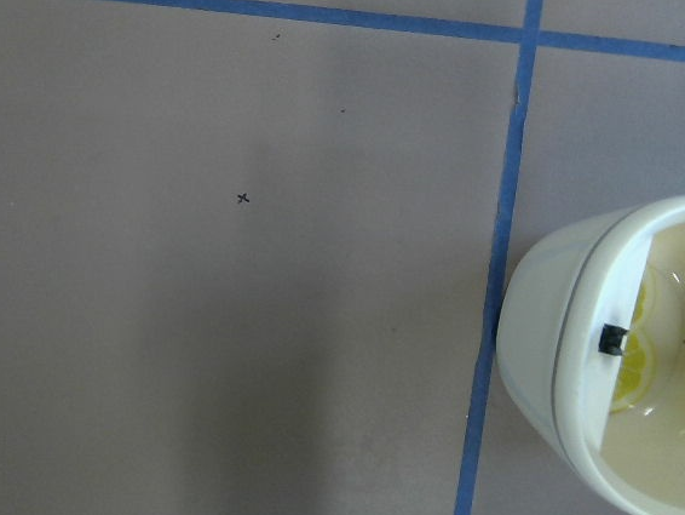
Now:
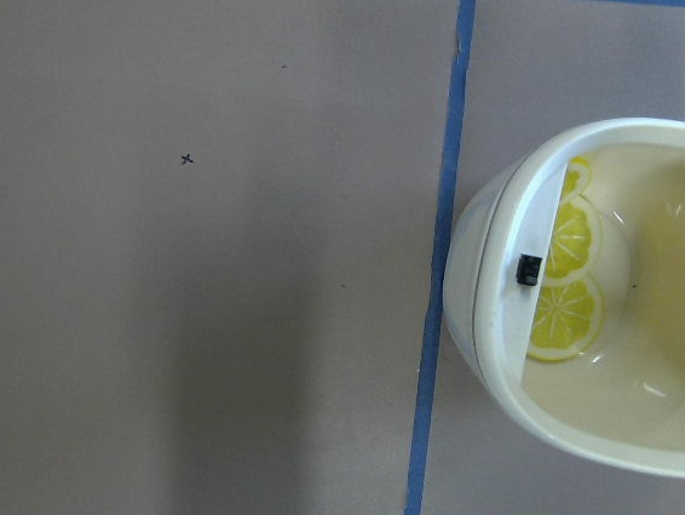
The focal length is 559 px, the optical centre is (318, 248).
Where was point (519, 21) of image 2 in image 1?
[578, 75]
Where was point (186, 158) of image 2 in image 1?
[243, 197]
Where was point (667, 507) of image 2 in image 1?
out of view
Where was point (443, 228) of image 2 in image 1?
[496, 276]
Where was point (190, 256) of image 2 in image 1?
[243, 294]
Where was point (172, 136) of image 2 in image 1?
[229, 175]
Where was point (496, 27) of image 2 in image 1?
[555, 80]
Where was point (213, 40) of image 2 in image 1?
[274, 82]
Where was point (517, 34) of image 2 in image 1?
[575, 88]
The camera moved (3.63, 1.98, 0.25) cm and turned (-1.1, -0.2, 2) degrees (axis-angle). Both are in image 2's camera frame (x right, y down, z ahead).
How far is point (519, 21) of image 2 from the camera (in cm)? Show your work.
Same point in image 1: (578, 75)
Lens distortion: small
Corrected for the turn = (578, 75) rotated by (1.1, 0.2, -2) degrees = (576, 54)
Disparity in x = 576 - 519 = 57 px
Pixels from centre = 576 - 318 = 258 px
Depth = (focal length * move right - pixels from centre * move ahead) / disparity = (559 * 3.63 - 258 * 0.25) / 57 = (2029.17 - 64.5) / 57 = 1964.67 / 57 = 34.5 cm
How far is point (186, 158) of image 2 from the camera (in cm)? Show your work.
Same point in image 1: (243, 197)
Lens distortion: small
Corrected for the turn = (243, 197) rotated by (1.1, 0.2, -2) degrees = (243, 189)
Disparity in x = 243 - 186 = 57 px
Pixels from centre = 243 - 318 = -75 px
Depth = (focal length * move right - pixels from centre * move ahead) / disparity = (559 * 3.63 - (-75) * 0.25) / 57 = (2029.17 - (-18.75)) / 57 = 2047.92 / 57 = 35.9 cm
